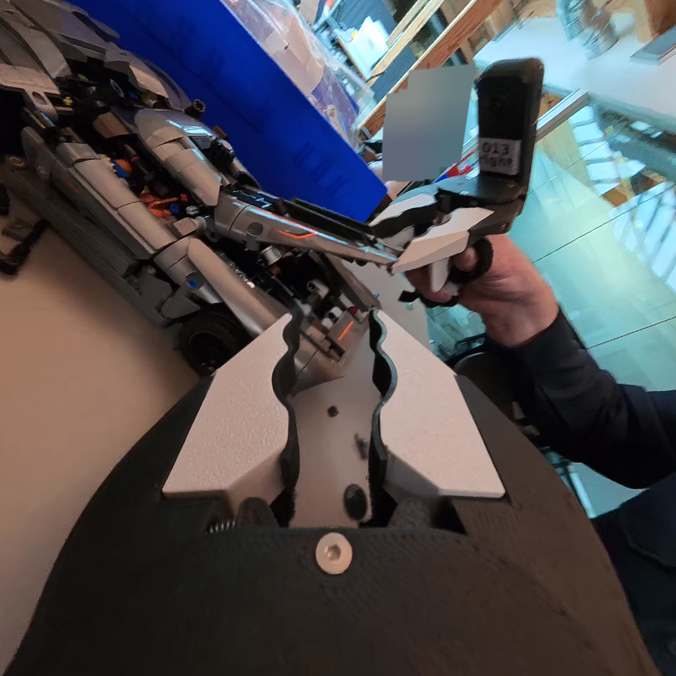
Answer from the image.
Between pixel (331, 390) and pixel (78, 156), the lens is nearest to pixel (78, 156).
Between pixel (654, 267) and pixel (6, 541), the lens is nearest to pixel (6, 541).
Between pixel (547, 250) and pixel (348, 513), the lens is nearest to pixel (348, 513).
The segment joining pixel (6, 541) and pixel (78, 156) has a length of 15.5 centimeters.
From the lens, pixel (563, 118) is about 330.2 centimeters away.
